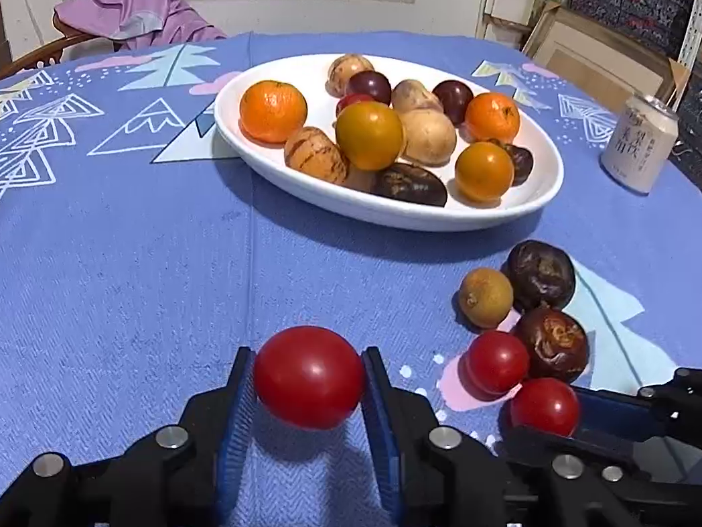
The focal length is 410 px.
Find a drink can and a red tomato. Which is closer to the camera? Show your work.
Drink can: at (638, 143), depth ≈ 27.8 cm
Red tomato: at (310, 384), depth ≈ 10.4 cm
Comparison: 10.4 < 27.8
Answer: red tomato
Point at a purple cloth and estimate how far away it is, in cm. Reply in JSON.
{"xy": [139, 12], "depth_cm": 81.8}
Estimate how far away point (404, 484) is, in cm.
6.9
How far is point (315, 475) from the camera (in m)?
0.14
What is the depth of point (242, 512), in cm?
12.3
